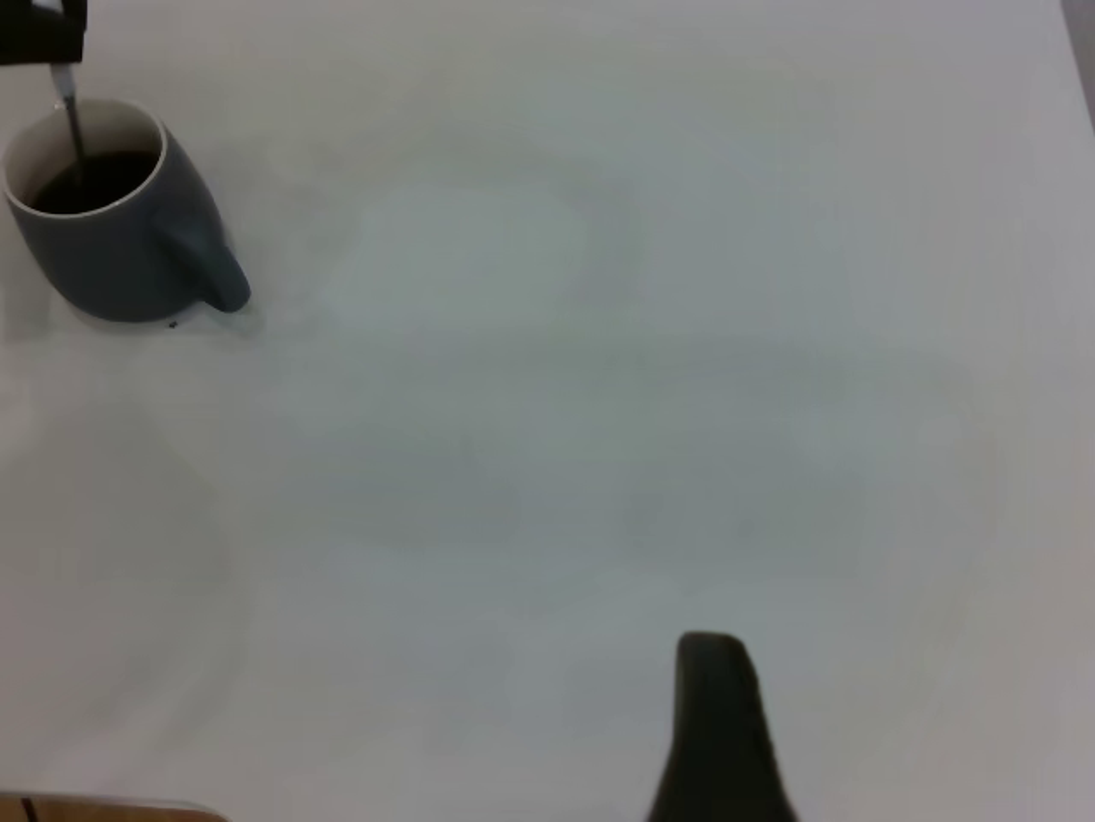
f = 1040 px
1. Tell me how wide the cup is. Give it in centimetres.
9.5 centimetres
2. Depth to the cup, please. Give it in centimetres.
52.3 centimetres
